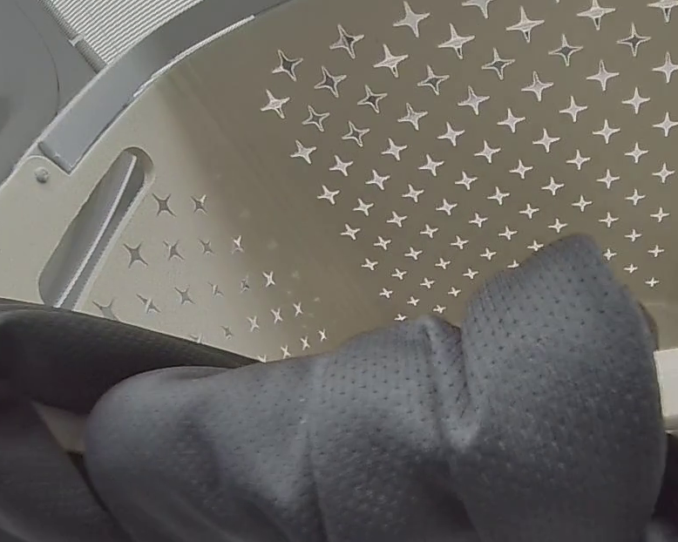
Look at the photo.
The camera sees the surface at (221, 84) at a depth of 27.8 cm.
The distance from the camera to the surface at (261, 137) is 30.5 cm.
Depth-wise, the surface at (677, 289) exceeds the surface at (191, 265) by 4.5 cm.
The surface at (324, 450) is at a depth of 6.0 cm.
